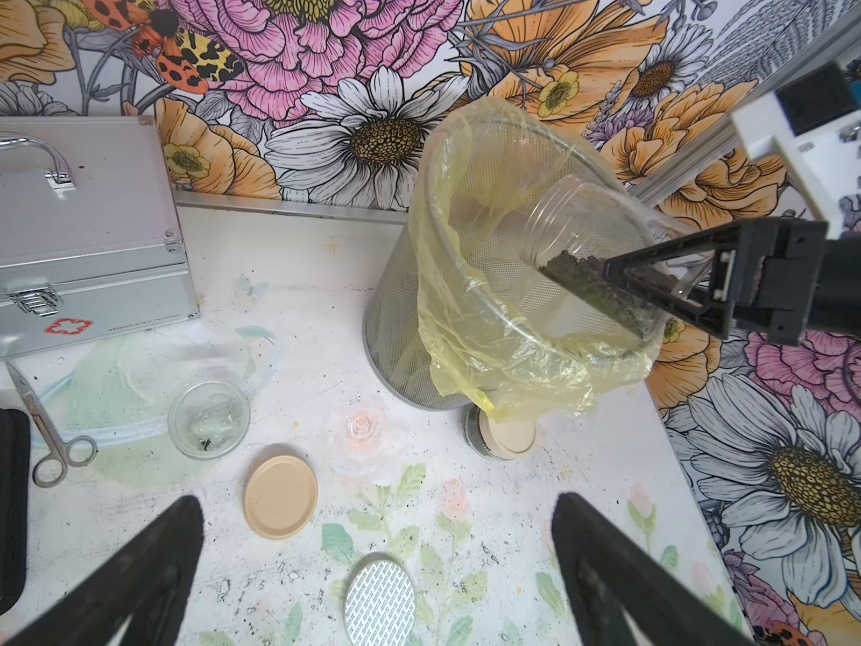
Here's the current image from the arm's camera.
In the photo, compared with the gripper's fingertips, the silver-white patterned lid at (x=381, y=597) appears lower.
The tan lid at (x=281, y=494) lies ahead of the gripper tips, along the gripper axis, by 21 cm.
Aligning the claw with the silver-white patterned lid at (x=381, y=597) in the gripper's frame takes 0 cm to the left and 35 cm down.
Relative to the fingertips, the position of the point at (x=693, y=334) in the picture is higher.
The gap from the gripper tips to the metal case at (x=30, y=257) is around 36 cm.
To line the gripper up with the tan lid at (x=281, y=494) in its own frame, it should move 11 cm to the left and 26 cm down.
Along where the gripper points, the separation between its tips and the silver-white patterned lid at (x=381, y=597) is 16 cm.
